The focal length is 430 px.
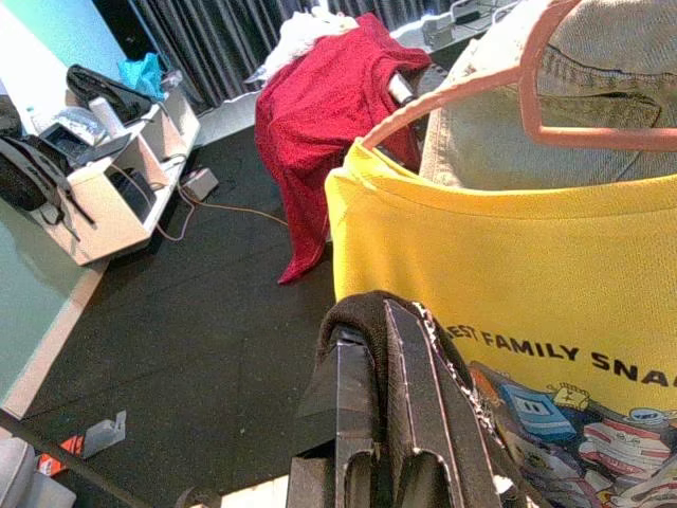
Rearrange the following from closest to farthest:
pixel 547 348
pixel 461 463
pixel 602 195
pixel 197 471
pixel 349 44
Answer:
pixel 461 463
pixel 602 195
pixel 547 348
pixel 197 471
pixel 349 44

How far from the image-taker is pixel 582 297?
19.9 cm

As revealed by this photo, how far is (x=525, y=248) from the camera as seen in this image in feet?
0.649

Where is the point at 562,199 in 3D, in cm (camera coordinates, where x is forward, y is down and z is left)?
(17.4, -2.2, -9.0)

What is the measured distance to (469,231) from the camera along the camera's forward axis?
21.1cm

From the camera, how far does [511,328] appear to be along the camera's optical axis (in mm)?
238

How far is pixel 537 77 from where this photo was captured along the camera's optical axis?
0.168 m

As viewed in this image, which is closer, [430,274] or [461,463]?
[461,463]

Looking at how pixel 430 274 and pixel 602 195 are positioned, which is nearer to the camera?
pixel 602 195

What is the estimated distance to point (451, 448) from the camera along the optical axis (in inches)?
2.53

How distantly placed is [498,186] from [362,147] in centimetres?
7.7

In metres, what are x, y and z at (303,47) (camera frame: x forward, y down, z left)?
(1.634, -0.787, 0.144)

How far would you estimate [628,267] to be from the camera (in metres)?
0.176

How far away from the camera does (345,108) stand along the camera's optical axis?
3.898 ft

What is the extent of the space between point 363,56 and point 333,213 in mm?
1235

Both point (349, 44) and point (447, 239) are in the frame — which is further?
point (349, 44)

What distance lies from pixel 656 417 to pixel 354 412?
0.229m

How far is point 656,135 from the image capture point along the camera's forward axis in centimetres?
15.0

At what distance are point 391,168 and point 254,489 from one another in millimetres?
904

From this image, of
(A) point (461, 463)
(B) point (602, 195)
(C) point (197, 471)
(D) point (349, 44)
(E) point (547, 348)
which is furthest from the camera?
(D) point (349, 44)

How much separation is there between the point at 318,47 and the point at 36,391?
1.586 m

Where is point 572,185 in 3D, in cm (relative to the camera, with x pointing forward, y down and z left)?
(19.4, -3.1, -10.5)

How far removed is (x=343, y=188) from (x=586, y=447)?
0.219m
